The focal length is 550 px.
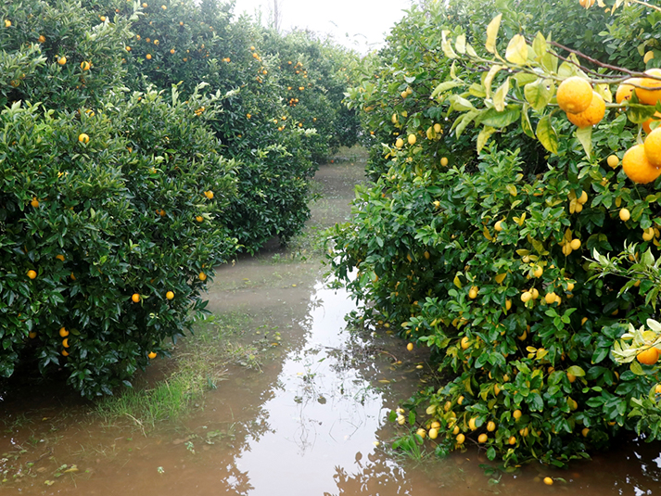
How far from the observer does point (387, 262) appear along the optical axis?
4.01 metres

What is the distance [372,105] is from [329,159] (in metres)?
12.2

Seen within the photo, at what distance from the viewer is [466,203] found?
10.5ft

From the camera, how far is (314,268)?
7.60 meters

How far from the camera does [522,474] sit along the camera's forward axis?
3.13 m

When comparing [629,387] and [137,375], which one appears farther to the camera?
[137,375]

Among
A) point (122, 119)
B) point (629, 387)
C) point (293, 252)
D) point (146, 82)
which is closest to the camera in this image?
point (629, 387)

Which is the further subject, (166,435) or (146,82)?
(146,82)

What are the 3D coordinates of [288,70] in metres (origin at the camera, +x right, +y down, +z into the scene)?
(-1.01, -4.27, 13.18)

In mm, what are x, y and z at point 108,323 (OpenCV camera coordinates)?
(-1471, 496, 3573)

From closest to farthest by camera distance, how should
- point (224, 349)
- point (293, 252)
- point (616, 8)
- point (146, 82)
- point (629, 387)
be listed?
1. point (629, 387)
2. point (616, 8)
3. point (224, 349)
4. point (146, 82)
5. point (293, 252)

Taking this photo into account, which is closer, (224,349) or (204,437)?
(204,437)

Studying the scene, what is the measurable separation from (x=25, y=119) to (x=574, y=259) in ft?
10.8

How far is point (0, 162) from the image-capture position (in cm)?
304

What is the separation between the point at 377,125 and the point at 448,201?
128cm

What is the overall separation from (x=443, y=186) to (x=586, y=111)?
103 inches

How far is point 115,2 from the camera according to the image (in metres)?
6.23

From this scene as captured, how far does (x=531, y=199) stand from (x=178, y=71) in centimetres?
562

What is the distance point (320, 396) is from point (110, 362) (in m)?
1.54

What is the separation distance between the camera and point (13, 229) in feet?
10.8

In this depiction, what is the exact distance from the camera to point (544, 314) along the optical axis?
9.93 feet

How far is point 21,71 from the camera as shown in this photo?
3.68 m

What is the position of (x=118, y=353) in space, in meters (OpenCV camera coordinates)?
(-1.50, 0.75, 3.83)
